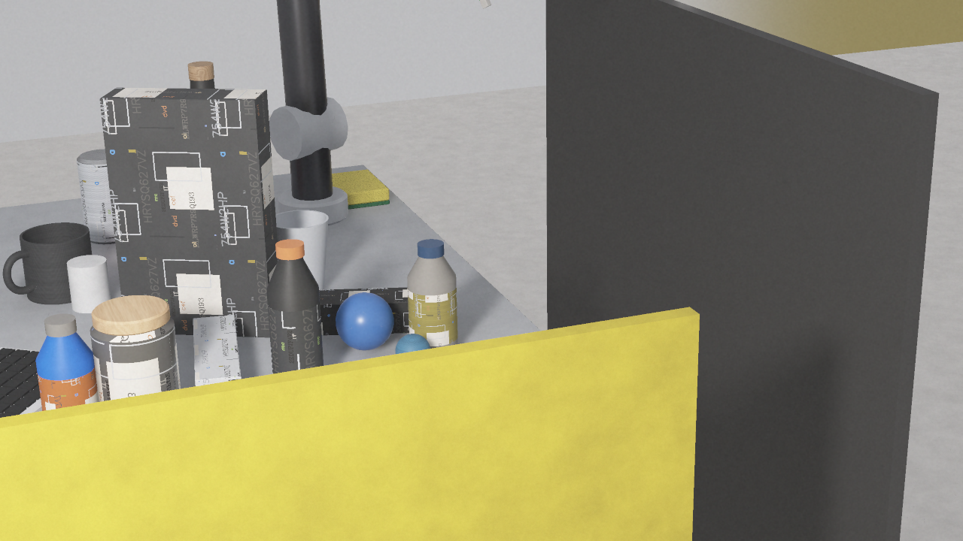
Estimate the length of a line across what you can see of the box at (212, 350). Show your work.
Actual size ~ 4.6 cm
Edges: (194, 352), (237, 348)
Apparent size = sqrt((237 - 194)**2 + (352 - 348)**2) = 43 px
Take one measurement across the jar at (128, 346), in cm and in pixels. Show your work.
Actual size ~ 8.1 cm
Edges: (93, 351), (175, 340)
Apparent size = sqrt((175 - 93)**2 + (351 - 340)**2) = 83 px
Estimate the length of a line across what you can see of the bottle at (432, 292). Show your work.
Actual size ~ 5.5 cm
Edges: (407, 294), (456, 292)
Apparent size = sqrt((456 - 407)**2 + (294 - 292)**2) = 49 px
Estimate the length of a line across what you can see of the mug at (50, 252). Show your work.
Actual size ~ 11.4 cm
Edges: (30, 300), (63, 222)
Apparent size = sqrt((63 - 30)**2 + (300 - 222)**2) = 85 px
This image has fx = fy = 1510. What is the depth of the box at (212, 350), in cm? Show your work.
Distance from the camera = focal length * actual size / apparent size = 1510 * 4.6 / 43 = 161.5 cm
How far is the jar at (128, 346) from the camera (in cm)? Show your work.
Distance from the camera = focal length * actual size / apparent size = 1510 * 8.1 / 83 = 147.4 cm
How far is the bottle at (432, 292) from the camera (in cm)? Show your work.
Distance from the camera = focal length * actual size / apparent size = 1510 * 5.5 / 49 = 169.5 cm
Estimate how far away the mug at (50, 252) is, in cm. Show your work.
Distance from the camera = focal length * actual size / apparent size = 1510 * 11.4 / 85 = 202.5 cm
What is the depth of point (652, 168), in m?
2.190
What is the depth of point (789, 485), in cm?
193.7
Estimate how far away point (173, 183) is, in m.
1.723
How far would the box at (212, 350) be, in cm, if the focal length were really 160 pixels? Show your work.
Distance from the camera = focal length * actual size / apparent size = 160 * 4.6 / 43 = 17.1 cm
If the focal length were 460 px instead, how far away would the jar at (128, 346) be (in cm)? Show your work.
Distance from the camera = focal length * actual size / apparent size = 460 * 8.1 / 83 = 44.9 cm
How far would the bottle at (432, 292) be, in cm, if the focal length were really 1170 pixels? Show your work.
Distance from the camera = focal length * actual size / apparent size = 1170 * 5.5 / 49 = 131.3 cm
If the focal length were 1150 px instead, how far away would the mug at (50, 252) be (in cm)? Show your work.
Distance from the camera = focal length * actual size / apparent size = 1150 * 11.4 / 85 = 154.2 cm
